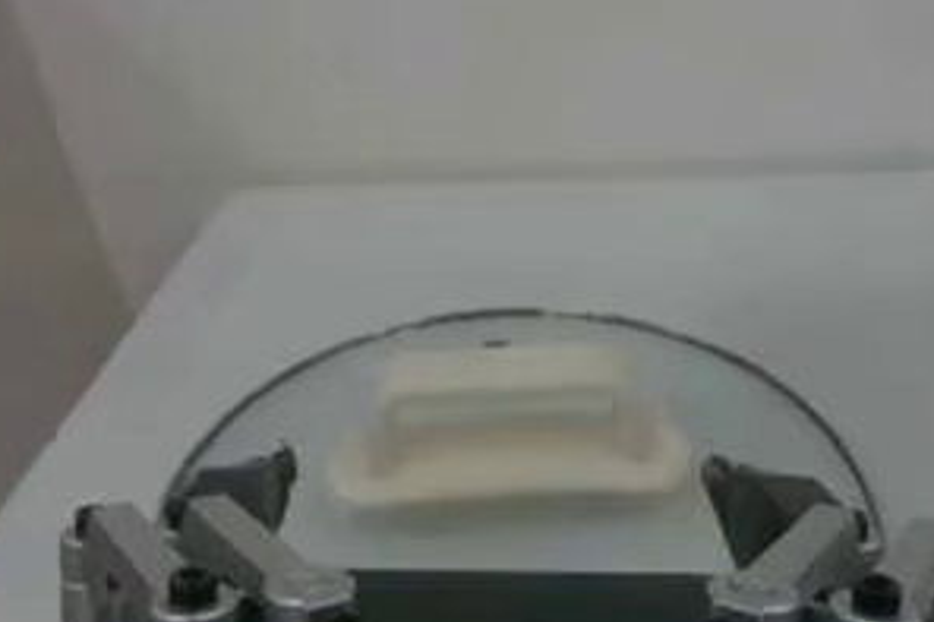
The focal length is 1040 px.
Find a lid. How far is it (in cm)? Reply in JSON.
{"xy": [610, 383], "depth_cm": 37.6}
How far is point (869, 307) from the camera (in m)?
0.526
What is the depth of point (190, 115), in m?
0.713
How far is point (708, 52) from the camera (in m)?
0.653
